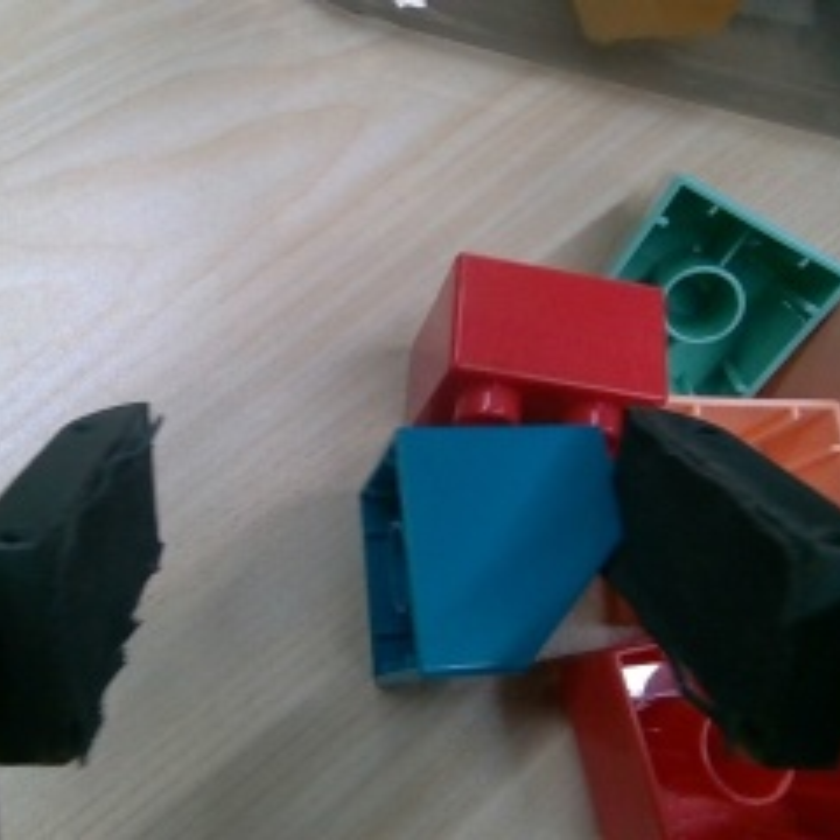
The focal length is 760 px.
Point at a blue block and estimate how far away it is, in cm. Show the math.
Position in the image: (484, 498)
Endpoints: (484, 430), (501, 670)
Size in the image = √((501 - 484)² + (670 - 430)²) = 241 px
Actual size ≈ 3.1 cm
Depth = focal length · actual size / size in the image = 760 · 3.1 / 241 = 9.8 cm
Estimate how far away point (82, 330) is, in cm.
13.6
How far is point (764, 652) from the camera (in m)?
0.067
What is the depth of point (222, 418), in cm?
13.3
